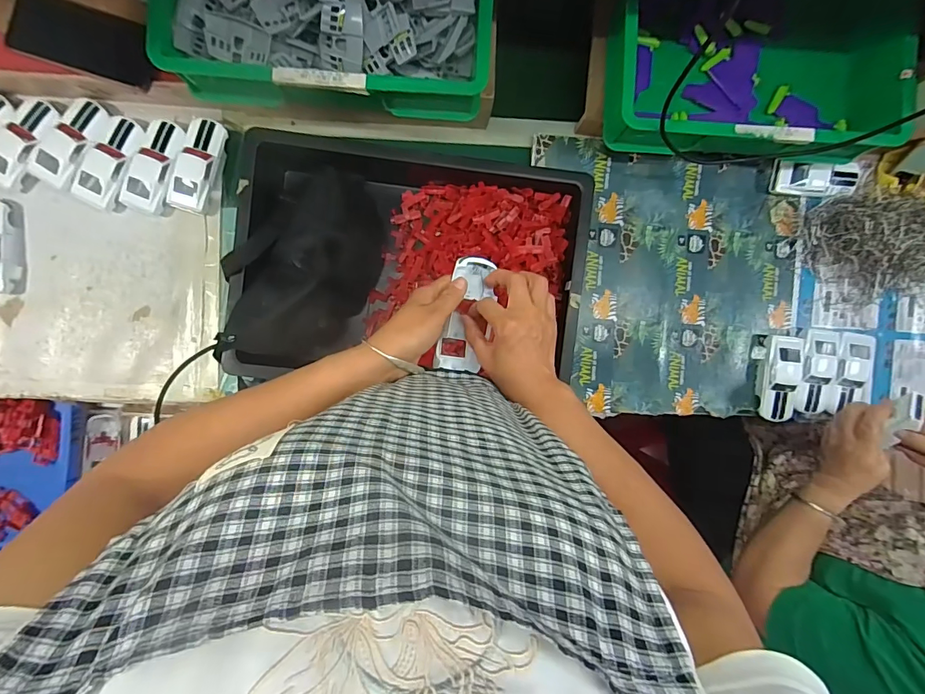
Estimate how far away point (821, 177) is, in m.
0.64
